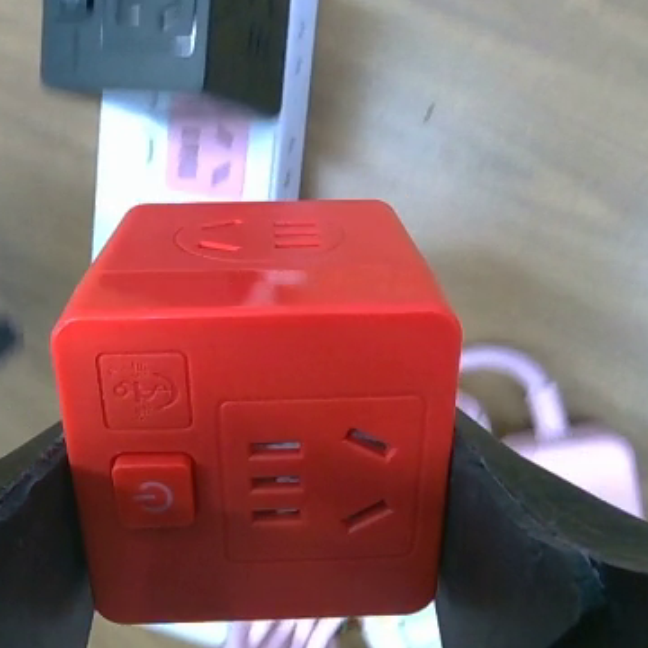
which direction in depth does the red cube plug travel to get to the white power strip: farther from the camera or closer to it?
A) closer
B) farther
B) farther
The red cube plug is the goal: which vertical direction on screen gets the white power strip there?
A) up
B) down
B) down
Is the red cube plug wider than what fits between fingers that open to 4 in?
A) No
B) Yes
A) No
